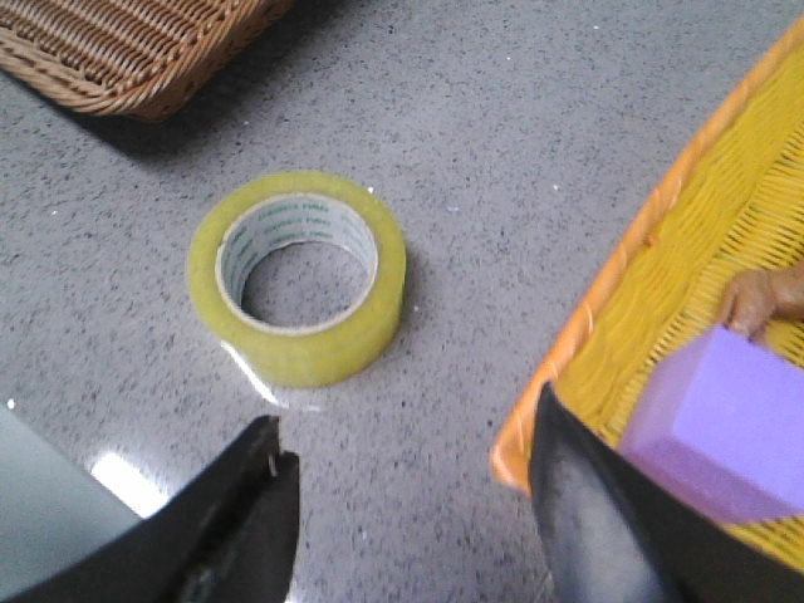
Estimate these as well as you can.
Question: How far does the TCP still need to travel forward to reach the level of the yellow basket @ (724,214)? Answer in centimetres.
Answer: The yellow basket @ (724,214) is 26 centimetres ahead.

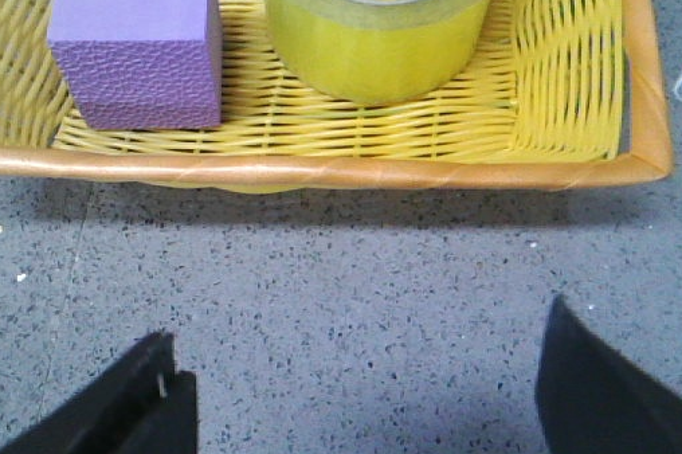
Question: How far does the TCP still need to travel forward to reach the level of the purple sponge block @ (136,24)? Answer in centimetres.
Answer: The purple sponge block @ (136,24) is 16 centimetres ahead.

